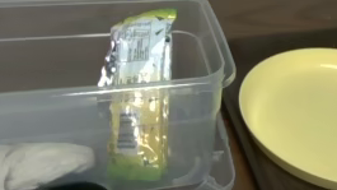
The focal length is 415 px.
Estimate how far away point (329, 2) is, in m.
0.597
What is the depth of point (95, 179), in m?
0.271
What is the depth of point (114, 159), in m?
0.266
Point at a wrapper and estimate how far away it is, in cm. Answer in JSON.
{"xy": [138, 93], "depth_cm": 24.1}
